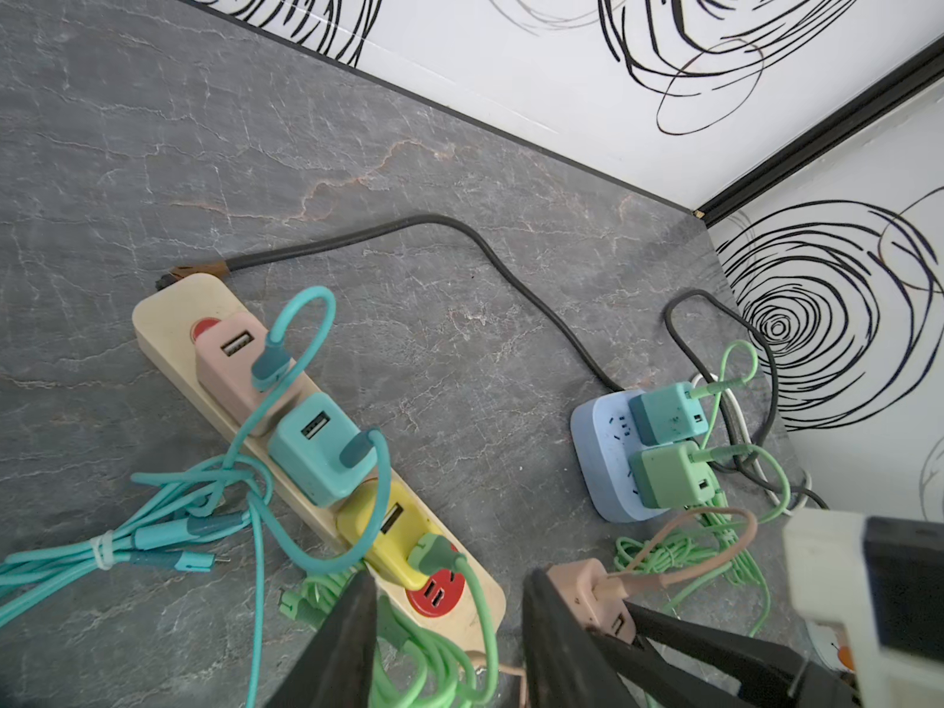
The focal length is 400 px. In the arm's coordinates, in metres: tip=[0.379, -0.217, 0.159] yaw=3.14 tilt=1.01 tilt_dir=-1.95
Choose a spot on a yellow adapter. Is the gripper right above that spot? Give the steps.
Yellow adapter: pixel (406, 524)
Spot straight below the gripper: (310, 568)
Offset right in the image ~ 0.020 m
Offset up in the image ~ 0.016 m
Image right, in the arm's axes = (cos(yaw), sin(yaw)) = (cos(3.14), sin(3.14)) = (-1.000, 0.002)
Image up, in the arm's axes = (-sin(yaw), cos(yaw)) = (-0.002, -1.000)
Move = offset right * image right + offset up * image up = 0.020 * (-1.000, 0.002) + 0.016 * (-0.002, -1.000) = (-0.020, -0.016) m
Target = tip + move = (0.379, -0.217) + (-0.020, -0.016) = (0.359, -0.233) m
Length of the move = sqrt((-0.020)**2 + (-0.016)**2) = 0.026 m
Lined up (within 0.02 m)? 0.026 >= 0.02, so no
